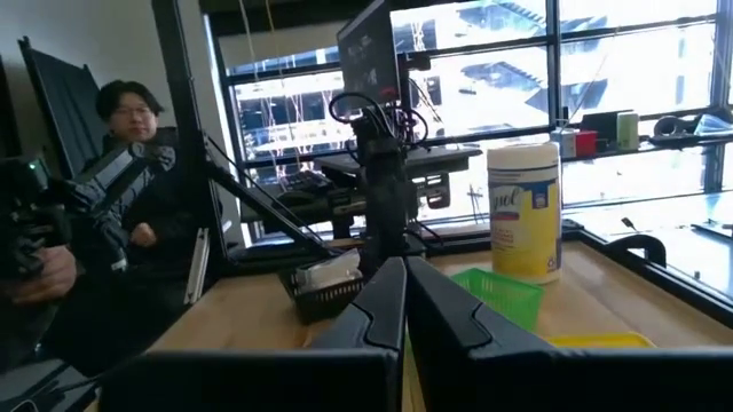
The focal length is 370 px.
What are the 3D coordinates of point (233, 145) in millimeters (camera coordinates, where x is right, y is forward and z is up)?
(-1360, 3575, 579)

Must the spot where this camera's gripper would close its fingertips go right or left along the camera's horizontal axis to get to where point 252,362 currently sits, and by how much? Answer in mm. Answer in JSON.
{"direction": "left", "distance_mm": 22}

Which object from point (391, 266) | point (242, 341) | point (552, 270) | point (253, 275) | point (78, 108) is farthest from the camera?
point (78, 108)

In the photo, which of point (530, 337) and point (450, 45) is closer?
point (530, 337)

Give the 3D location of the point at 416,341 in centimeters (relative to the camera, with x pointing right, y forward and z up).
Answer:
(1.0, 8.9, -3.3)

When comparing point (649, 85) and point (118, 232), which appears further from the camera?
point (649, 85)

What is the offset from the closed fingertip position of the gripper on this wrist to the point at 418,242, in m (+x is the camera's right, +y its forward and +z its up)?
(0.080, 0.650, -0.055)

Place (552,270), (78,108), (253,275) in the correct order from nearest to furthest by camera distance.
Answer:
(552,270), (253,275), (78,108)

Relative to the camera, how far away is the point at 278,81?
3451 mm

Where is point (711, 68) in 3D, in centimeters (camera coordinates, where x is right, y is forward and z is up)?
(295.1, 322.0, 120.6)

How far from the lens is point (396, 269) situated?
93 millimetres

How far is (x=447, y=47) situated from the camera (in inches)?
134.15

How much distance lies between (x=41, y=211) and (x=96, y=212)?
0.13 metres

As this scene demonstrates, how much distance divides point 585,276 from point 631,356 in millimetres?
631

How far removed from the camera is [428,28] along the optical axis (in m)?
3.38

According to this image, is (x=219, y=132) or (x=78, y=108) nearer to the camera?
(x=78, y=108)

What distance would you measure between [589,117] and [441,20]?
5.635 ft

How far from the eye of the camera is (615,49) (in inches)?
128.76

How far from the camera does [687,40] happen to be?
3199 millimetres

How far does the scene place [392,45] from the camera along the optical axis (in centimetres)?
110.5

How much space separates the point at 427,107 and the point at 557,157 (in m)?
3.11

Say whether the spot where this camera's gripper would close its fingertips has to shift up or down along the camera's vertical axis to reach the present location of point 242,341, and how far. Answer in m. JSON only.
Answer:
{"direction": "down", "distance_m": 0.168}

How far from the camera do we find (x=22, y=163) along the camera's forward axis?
2.010 feet

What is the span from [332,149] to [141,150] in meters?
2.68

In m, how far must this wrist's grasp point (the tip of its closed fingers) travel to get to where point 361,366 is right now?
0.08

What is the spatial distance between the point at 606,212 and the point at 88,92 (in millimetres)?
4250

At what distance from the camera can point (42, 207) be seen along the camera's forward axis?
2.024 ft
